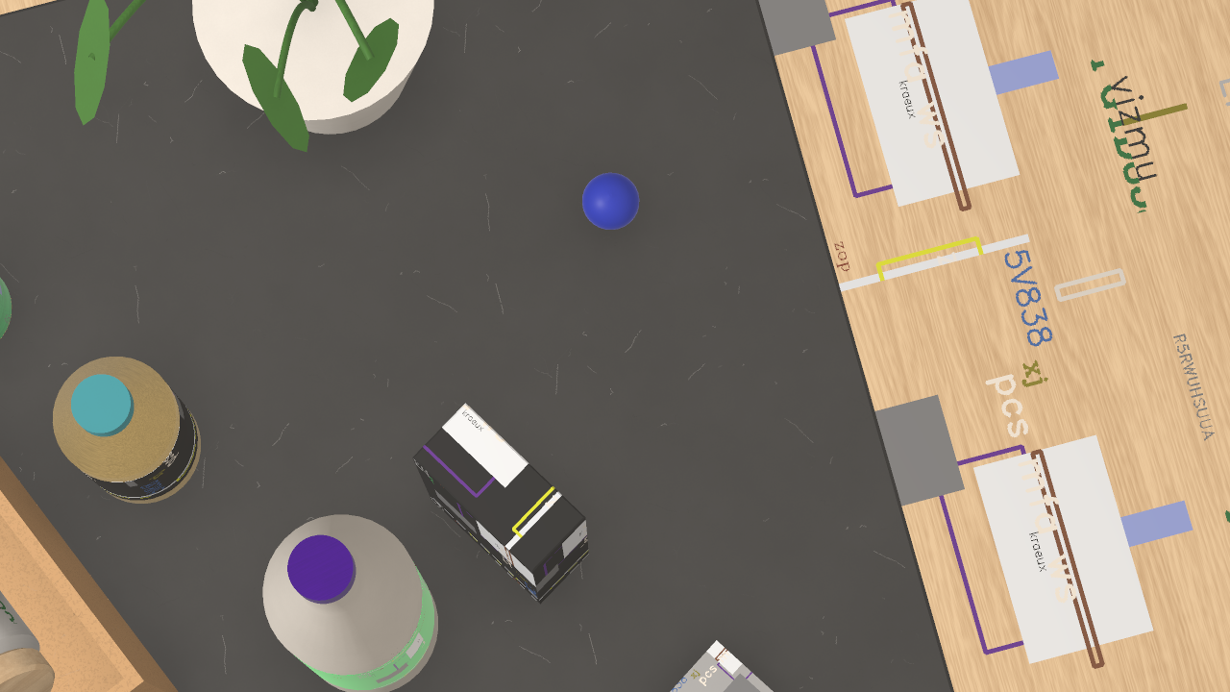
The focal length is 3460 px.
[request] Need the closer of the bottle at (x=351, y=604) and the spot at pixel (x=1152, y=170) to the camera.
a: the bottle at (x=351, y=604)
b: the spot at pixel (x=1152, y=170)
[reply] a
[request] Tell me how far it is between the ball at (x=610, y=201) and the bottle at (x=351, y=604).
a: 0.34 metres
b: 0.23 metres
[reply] a
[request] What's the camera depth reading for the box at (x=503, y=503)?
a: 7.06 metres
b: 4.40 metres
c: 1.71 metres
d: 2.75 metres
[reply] c
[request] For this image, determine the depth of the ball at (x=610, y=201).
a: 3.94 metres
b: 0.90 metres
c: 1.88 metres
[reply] c
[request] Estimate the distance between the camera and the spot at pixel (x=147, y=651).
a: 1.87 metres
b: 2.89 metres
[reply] a
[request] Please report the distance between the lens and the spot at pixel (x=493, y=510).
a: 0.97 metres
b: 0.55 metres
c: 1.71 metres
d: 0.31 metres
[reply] c
